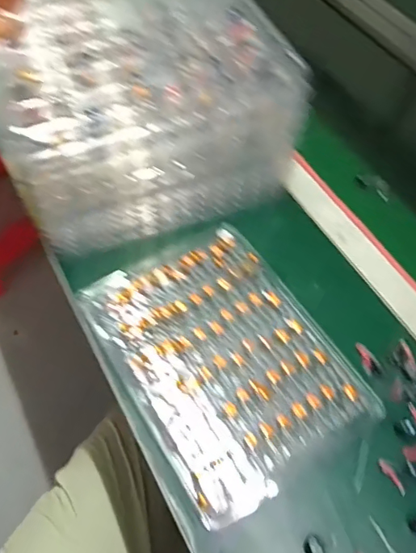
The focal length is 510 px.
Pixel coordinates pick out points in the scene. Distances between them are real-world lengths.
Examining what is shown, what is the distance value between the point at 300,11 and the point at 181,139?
0.983 meters

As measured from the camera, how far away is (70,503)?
62.7cm

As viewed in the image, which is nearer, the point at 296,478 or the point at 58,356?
the point at 296,478

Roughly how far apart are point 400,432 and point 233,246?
10.10 inches

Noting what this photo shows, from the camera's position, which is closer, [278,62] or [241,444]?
[241,444]

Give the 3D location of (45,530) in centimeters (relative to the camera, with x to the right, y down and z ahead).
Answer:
(-19.7, 30.8, 60.9)

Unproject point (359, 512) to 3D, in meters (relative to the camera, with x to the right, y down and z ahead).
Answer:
(0.129, 0.201, 0.437)

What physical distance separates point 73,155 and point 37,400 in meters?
0.988

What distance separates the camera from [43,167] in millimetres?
475

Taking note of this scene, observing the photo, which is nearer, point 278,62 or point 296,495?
point 296,495

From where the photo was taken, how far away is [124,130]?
0.485m

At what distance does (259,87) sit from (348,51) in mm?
950

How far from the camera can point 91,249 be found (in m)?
0.580

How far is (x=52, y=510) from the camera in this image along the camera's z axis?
2.054 ft

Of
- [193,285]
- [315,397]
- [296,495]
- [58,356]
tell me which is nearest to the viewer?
[296,495]

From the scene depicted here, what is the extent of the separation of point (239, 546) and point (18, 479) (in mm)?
965

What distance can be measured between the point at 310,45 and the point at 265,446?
116.9 centimetres

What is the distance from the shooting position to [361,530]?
0.429 meters

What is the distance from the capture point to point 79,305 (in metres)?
0.528

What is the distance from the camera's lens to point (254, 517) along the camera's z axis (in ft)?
1.408

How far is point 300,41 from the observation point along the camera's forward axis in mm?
1333

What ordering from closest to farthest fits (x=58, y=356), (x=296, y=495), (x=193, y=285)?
(x=296, y=495), (x=193, y=285), (x=58, y=356)

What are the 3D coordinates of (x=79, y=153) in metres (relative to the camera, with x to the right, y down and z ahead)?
(-0.122, -0.117, 0.480)
